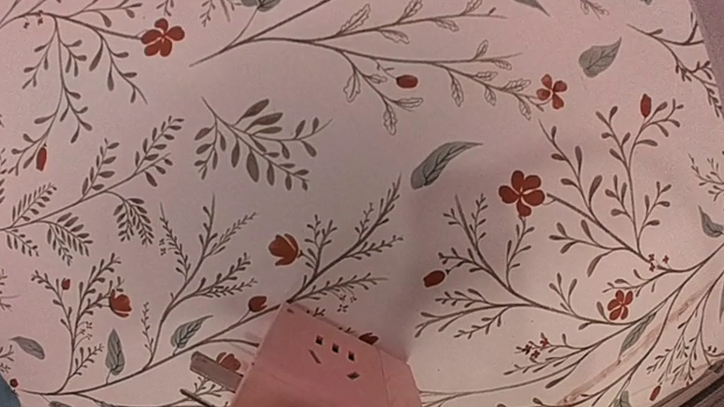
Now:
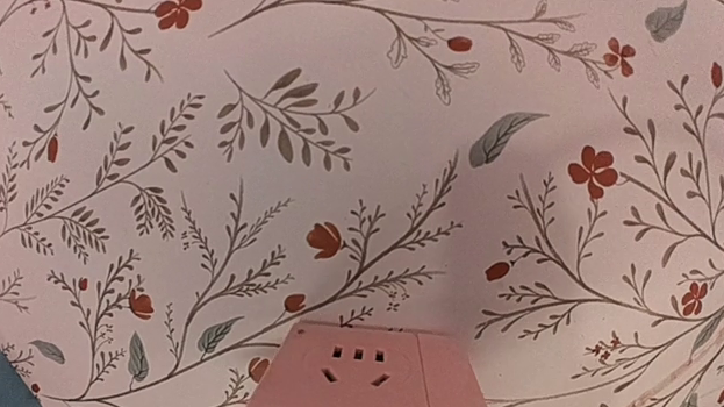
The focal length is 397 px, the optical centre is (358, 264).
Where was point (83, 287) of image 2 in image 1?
[65, 287]
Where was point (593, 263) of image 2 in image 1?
[521, 272]
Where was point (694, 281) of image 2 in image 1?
[619, 290]
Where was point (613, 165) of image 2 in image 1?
[540, 187]
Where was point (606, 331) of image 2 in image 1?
[535, 333]
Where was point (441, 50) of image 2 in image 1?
[390, 86]
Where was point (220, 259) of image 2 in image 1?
[193, 264]
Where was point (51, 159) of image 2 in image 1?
[40, 168]
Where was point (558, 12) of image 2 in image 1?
[497, 52]
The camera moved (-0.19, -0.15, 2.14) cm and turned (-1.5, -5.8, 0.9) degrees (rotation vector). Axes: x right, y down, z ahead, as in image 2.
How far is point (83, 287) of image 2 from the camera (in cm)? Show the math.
In image 1: (65, 287)
Lens distortion: too large to triangulate
Depth ≈ 14.4 cm
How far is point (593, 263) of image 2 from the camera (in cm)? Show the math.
In image 1: (521, 272)
Lens distortion: too large to triangulate
Depth ≈ 12.7 cm
